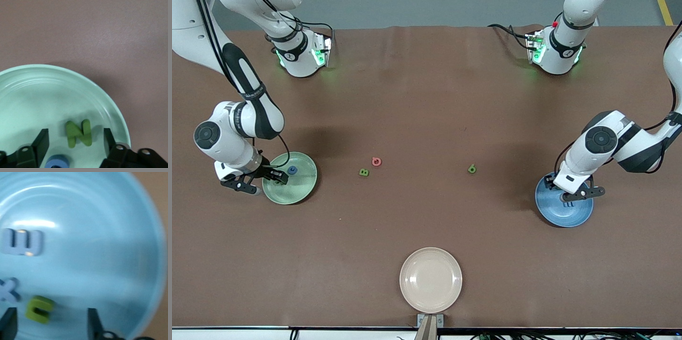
How much higher or lower than the tool line is the blue plate at (141,230), as seen by the wrist camera, in metres?
=> 0.080 m up
Which way is the blue plate at (141,230) from the gripper, left or right?
=> Right
